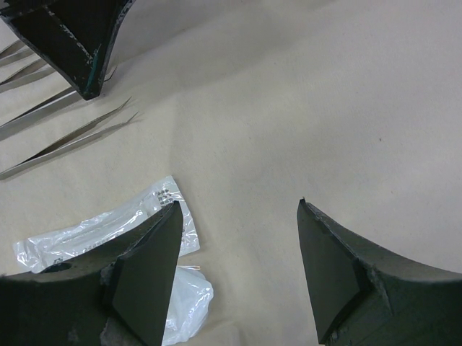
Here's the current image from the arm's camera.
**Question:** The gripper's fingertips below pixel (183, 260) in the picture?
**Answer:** No.

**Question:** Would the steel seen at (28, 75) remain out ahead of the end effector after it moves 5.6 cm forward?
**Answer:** yes

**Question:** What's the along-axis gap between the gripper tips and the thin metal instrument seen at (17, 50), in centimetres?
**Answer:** 15.7 cm forward.

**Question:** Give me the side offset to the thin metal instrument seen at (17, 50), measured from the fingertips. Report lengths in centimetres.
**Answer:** It's 18.3 cm to the left.

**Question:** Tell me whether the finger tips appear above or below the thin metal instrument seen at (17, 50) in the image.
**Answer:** In the image, the finger tips are below the thin metal instrument seen at (17, 50).

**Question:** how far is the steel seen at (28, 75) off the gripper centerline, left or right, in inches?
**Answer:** From here, 6.7 in to the left.

